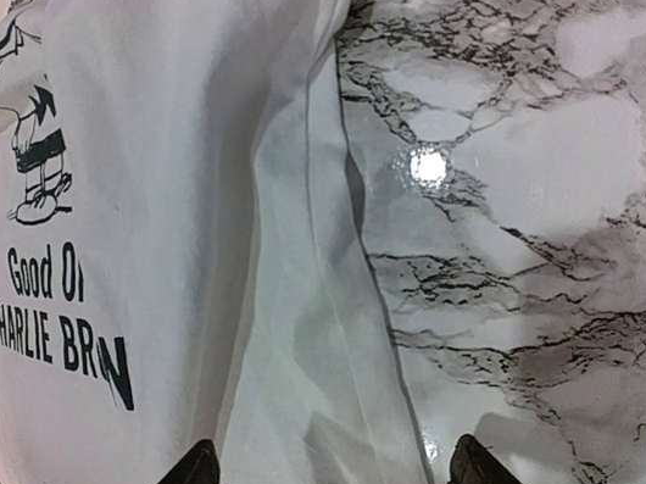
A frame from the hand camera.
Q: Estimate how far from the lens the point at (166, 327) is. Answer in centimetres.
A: 13.0
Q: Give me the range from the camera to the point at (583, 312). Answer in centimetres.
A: 9.8
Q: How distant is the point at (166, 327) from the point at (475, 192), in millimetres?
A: 105
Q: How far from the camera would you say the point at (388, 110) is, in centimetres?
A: 12.1
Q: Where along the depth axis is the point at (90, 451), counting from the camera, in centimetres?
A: 18.8
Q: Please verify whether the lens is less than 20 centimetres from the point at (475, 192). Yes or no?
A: yes
